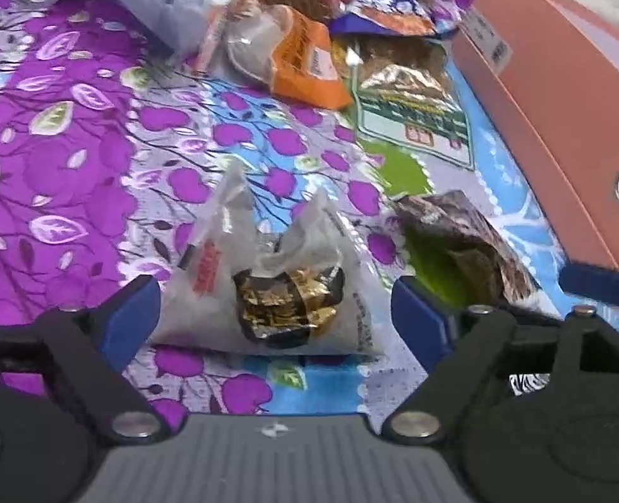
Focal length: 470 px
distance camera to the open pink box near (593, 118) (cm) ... 29
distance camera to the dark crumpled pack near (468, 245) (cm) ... 23
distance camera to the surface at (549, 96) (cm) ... 33
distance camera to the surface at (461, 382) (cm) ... 8
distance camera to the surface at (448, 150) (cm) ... 33
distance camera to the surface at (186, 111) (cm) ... 25
